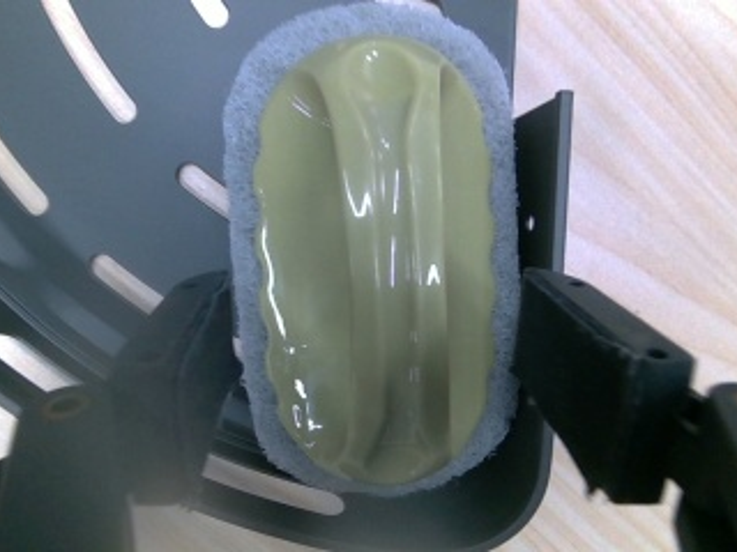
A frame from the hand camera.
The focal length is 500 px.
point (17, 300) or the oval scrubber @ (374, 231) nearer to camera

the oval scrubber @ (374, 231)

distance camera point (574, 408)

Depth: 8.5 centimetres.

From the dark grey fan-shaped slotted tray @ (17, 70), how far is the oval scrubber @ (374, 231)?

Estimated: 13.1 centimetres.

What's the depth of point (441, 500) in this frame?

Maybe 14.9 centimetres.

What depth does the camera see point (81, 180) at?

Estimated at 14.9 centimetres.

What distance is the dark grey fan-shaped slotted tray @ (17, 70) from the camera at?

About 14.3 centimetres from the camera.

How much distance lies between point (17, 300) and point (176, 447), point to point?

Just about 11.9 centimetres.

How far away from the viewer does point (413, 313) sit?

Looks like 9.5 centimetres.

